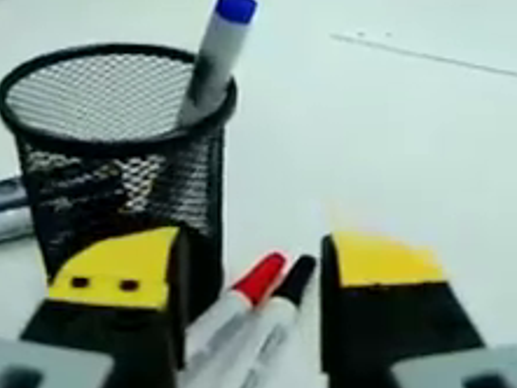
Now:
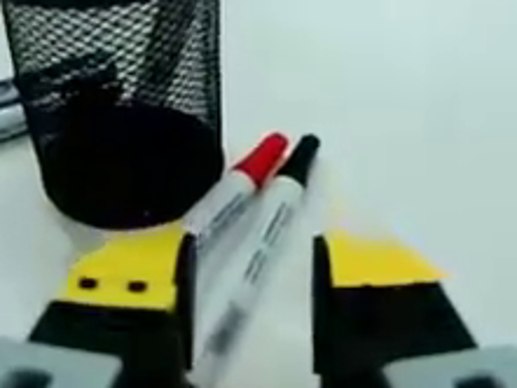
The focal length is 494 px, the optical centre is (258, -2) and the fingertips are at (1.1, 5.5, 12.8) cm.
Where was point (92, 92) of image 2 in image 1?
[98, 199]
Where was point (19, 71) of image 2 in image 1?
[27, 171]
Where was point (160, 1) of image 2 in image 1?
[167, 153]
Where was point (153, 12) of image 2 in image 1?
[160, 159]
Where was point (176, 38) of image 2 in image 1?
[181, 163]
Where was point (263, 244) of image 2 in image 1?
[257, 362]
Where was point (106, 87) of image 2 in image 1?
[111, 194]
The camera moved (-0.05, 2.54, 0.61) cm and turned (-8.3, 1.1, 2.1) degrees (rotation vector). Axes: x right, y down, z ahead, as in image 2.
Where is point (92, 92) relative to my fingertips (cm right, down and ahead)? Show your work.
Same point in image 1: (98, 199)
Lens distortion: too large to triangulate
Estimated depth ~ 14.4 cm
Right of the camera ~ -5.1 cm
Down from the camera ~ 2.9 cm
From the fingertips = (right, down, depth) - fingertips = (-5.1, 2.9, 14.4) - (1.1, 5.5, 12.8) = (-6.2, -2.6, 1.6) cm
Between the fingers? no
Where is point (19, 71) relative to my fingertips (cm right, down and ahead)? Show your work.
Same point in image 1: (27, 171)
Lens distortion: too large to triangulate
Estimated depth ~ 15.0 cm
Right of the camera ~ -8.0 cm
Down from the camera ~ 2.4 cm
From the fingertips = (right, down, depth) - fingertips = (-8.0, 2.4, 15.0) - (1.1, 5.5, 12.8) = (-9.1, -3.1, 2.2) cm
Between the fingers? no
